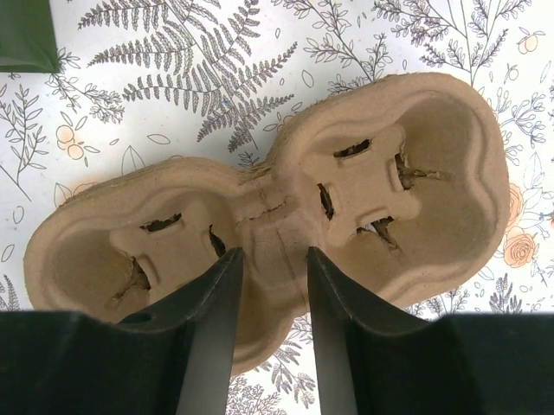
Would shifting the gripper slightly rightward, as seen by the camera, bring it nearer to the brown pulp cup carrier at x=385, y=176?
Yes
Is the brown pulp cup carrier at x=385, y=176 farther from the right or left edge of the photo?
Left
